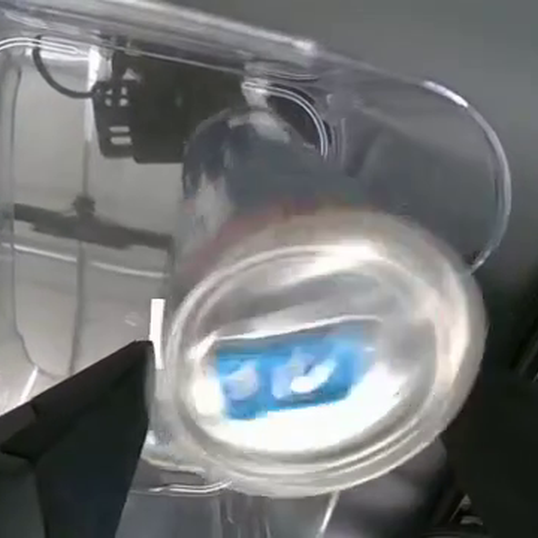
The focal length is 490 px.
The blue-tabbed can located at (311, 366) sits 1.9cm from the gripper's fingertips.
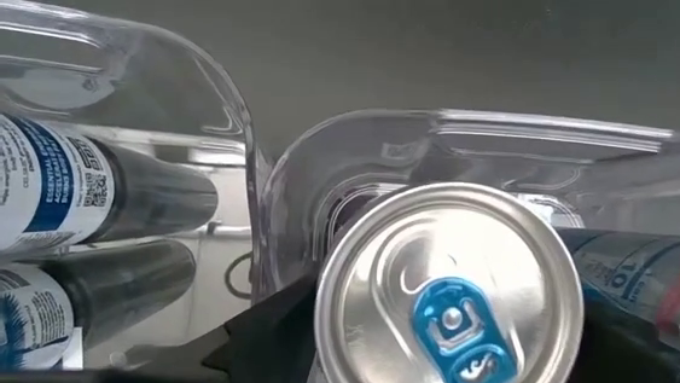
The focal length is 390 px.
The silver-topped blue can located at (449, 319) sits 3.3cm from the gripper's fingertips.
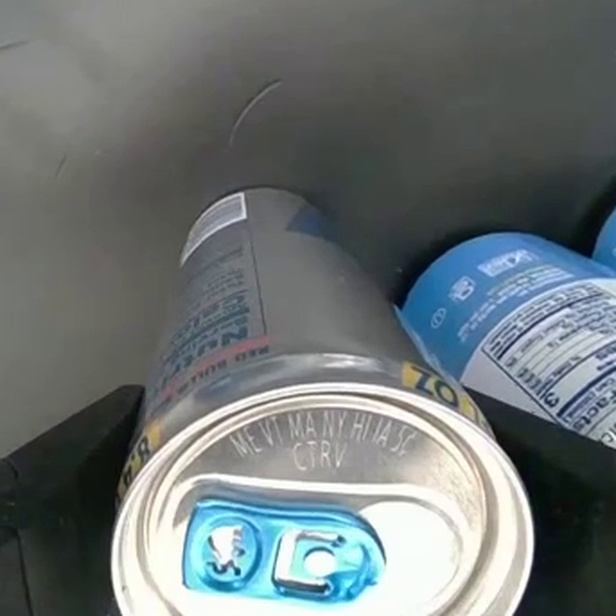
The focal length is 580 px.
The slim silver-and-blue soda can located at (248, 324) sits 3.5cm from the gripper's fingertips.
